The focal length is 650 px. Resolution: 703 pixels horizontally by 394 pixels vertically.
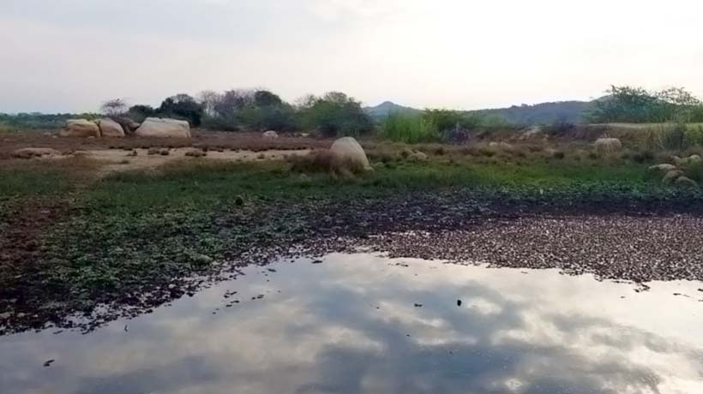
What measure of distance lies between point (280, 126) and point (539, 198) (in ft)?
73.2

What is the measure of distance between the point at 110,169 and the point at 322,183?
440cm

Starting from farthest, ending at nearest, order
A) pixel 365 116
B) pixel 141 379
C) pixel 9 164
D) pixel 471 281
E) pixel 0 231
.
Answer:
1. pixel 365 116
2. pixel 9 164
3. pixel 0 231
4. pixel 471 281
5. pixel 141 379

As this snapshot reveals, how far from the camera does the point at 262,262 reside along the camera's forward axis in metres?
6.61

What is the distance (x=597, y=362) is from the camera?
4.23 m

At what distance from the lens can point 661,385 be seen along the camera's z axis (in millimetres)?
3898

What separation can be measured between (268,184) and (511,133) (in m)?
15.6

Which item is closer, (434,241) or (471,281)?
(471,281)

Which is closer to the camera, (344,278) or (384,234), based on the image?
(344,278)

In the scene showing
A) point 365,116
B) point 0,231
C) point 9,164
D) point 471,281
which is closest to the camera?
point 471,281

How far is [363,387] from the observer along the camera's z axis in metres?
3.84

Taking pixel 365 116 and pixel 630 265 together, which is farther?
pixel 365 116

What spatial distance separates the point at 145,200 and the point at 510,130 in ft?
61.8

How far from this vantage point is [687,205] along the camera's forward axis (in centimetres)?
1045

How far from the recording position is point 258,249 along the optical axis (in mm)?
7055

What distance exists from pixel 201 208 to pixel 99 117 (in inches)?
891

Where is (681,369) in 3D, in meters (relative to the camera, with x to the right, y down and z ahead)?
(2.12, 1.11, 4.15)

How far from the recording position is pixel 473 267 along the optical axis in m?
6.55

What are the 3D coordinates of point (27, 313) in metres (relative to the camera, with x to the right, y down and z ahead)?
(-2.41, 0.87, 4.80)

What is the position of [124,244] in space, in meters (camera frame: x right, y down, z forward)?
(-2.37, 0.50, 6.75)

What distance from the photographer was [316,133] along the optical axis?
28.5 meters

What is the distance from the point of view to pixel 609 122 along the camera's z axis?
995 inches

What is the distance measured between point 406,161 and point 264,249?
8.44 metres
